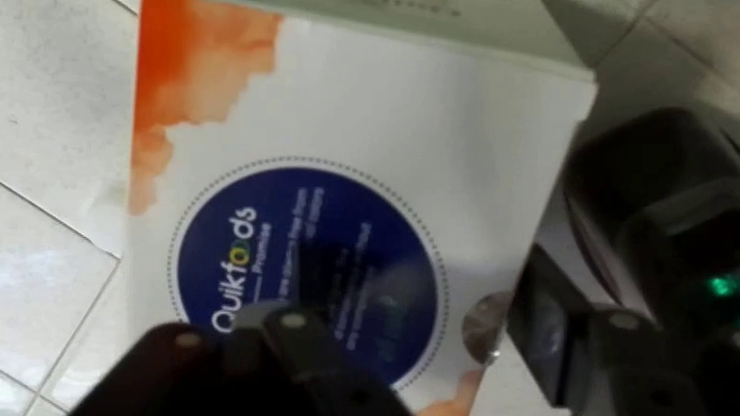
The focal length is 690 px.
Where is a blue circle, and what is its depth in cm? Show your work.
Position in the image: (296, 238)
Edge pixels: (186, 226), (436, 300)
Span in pixels = sqrt((436 - 186)^2 + (300 - 226)^2) = 261 px
Physical span ≈ 5.9 cm
Depth = focal length * physical span / span in pixels = 690 * 5.9 / 261 = 15.6 cm
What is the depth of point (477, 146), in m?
0.139
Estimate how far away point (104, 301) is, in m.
0.348
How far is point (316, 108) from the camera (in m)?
0.142
